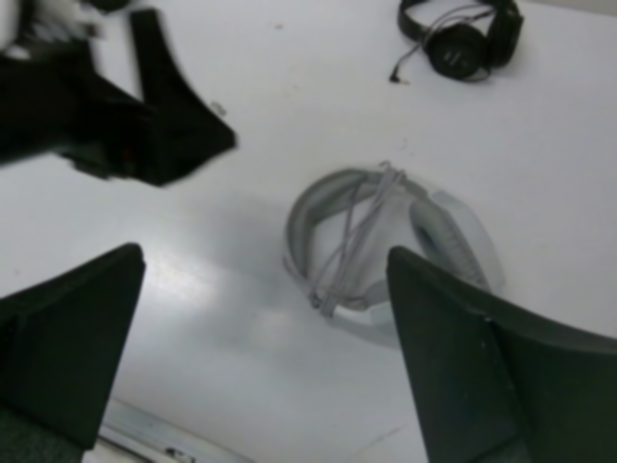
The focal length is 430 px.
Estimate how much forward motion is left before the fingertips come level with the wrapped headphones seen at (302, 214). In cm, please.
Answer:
22.1 cm
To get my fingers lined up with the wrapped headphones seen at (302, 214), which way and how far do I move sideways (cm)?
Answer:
3.1 cm right
